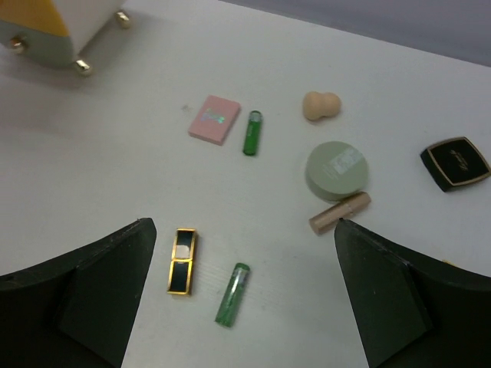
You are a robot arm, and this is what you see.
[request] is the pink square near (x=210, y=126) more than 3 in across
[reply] Nope
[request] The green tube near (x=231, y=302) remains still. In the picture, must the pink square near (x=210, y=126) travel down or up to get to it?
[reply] Down
